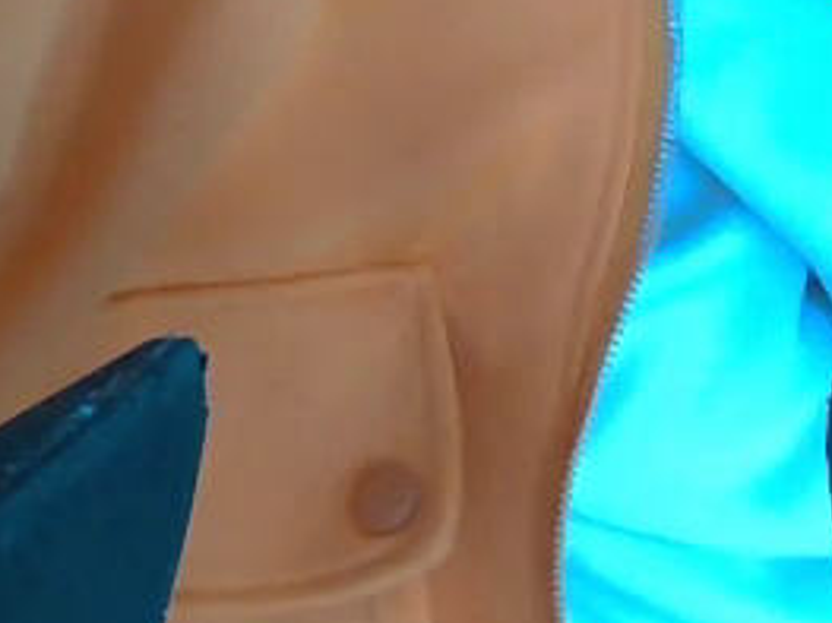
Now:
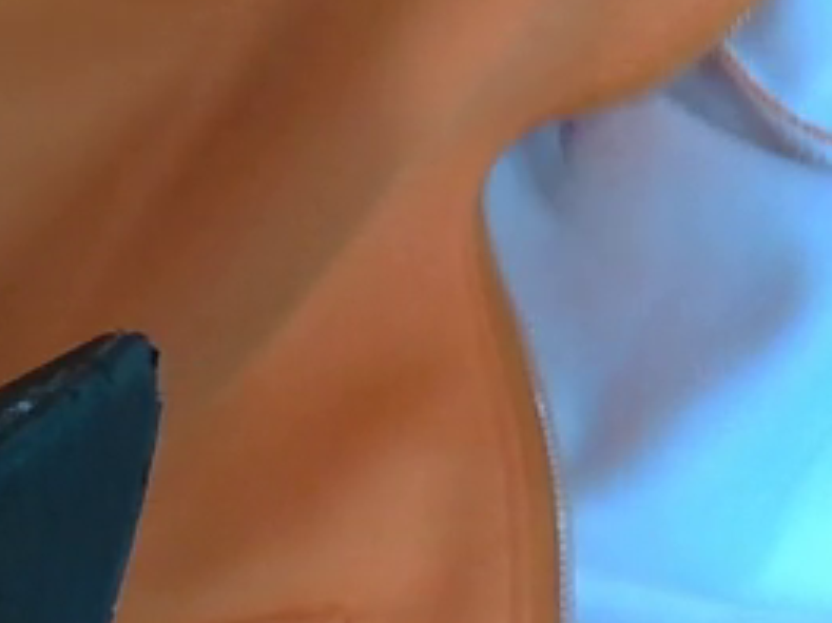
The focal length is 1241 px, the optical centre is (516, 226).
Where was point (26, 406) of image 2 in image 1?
on the gripper
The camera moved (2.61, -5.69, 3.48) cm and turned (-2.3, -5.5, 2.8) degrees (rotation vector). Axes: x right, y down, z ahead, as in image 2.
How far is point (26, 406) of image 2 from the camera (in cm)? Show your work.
Match in image 1: it moves with the camera, so can't triangulate
Depth by eye ≈ 11.8 cm
